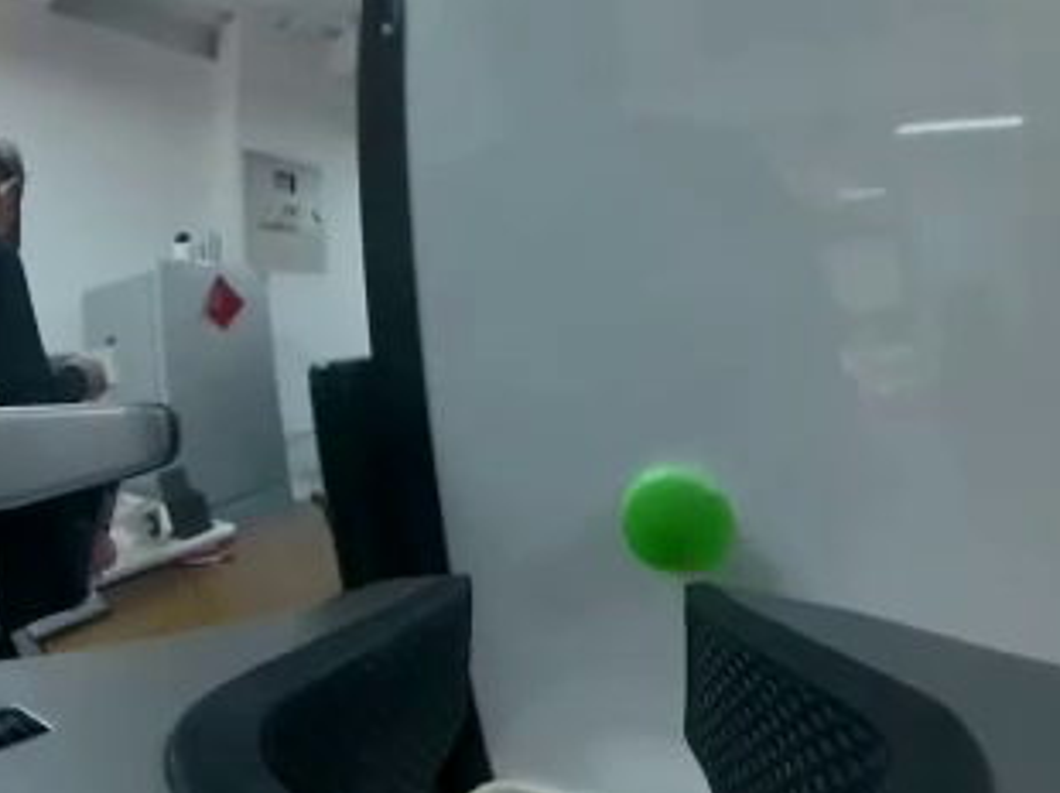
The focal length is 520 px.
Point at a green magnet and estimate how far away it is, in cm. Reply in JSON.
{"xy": [678, 521], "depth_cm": 13.1}
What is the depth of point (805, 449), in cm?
12.7
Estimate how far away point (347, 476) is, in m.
0.16
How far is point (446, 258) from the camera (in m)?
0.16
